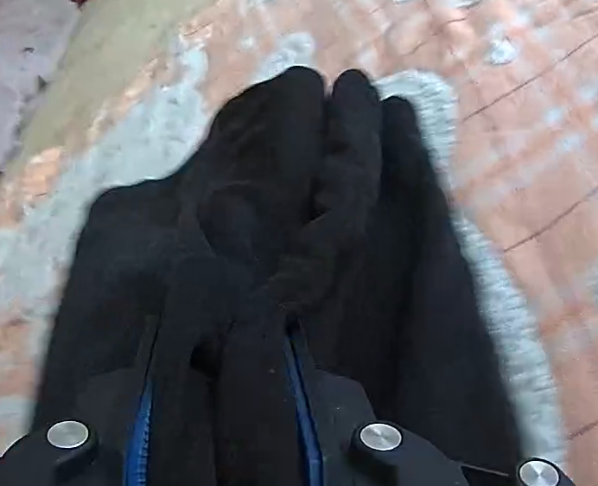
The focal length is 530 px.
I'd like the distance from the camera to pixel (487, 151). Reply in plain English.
That's 22.9 cm.
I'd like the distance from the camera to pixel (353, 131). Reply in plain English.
That's 22.1 cm.
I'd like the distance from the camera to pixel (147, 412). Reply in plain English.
That's 8.8 cm.
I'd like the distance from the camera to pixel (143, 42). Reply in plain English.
That's 69.8 cm.
